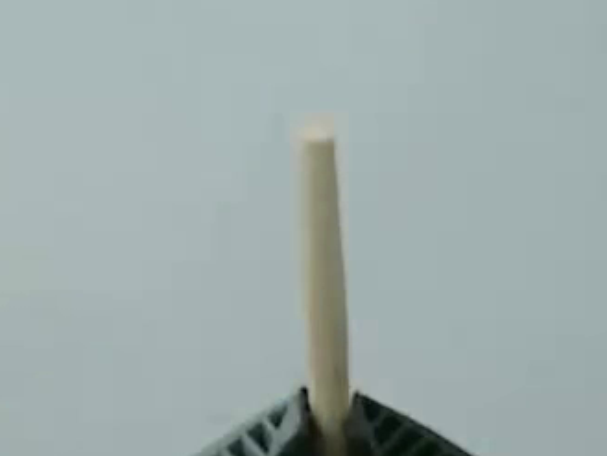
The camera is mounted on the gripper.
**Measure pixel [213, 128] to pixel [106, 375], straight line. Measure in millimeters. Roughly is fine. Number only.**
126

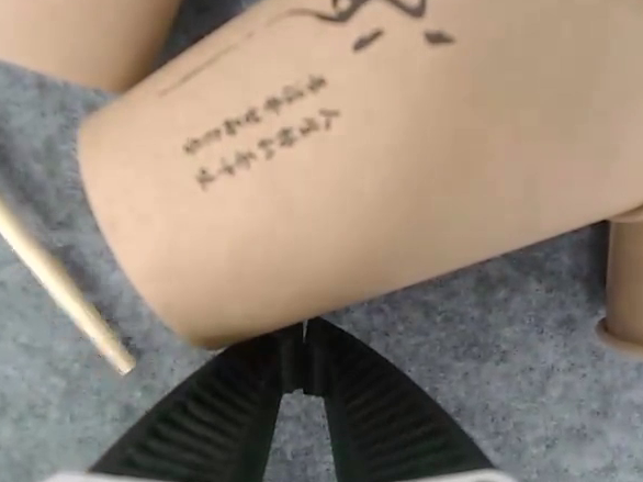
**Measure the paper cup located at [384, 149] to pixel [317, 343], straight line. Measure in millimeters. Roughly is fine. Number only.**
56

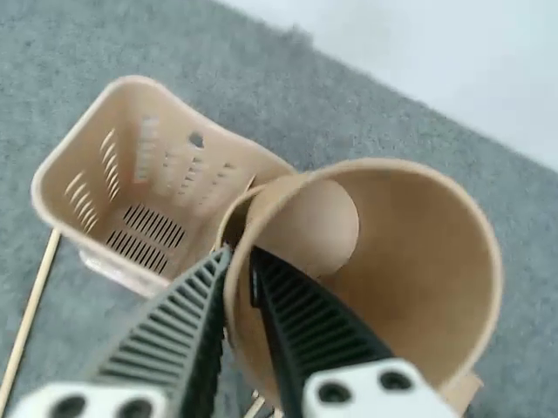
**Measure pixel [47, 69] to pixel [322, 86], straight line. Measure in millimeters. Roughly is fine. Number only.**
235

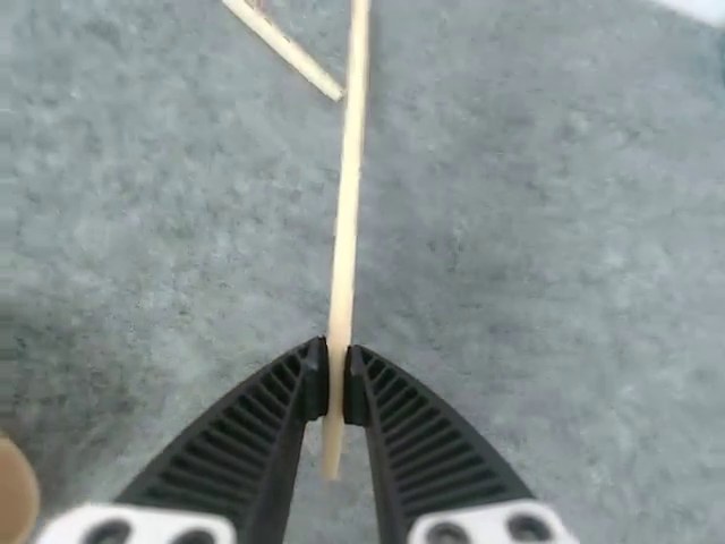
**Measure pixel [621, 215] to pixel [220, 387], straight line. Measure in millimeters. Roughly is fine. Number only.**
180

